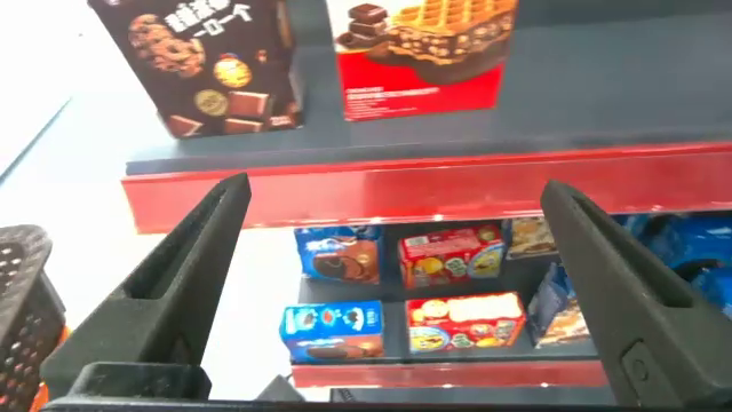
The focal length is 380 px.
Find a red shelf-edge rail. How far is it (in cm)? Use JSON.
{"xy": [654, 177], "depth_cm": 22.5}
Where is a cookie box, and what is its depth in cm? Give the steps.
Location: (328, 331)
Edges: (280, 335), (382, 329)
Apparent span = √((382 − 280)² + (335 − 329)²) = 102 px
Real span ≈ 13.0 cm
Distance from the camera = focal length × real span ÷ apparent span = 380 × 13.0 ÷ 102 = 48.4 cm
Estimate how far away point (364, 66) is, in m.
0.219
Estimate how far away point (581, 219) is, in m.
0.102
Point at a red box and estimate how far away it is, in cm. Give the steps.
Location: (461, 322)
Edges: (409, 327), (524, 318)
Apparent span = √((524 − 409)² + (327 − 318)²) = 115 px
Real span ≈ 14.5 cm
Distance from the camera = focal length × real span ÷ apparent span = 380 × 14.5 ÷ 115 = 47.9 cm
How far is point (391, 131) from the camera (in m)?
0.240
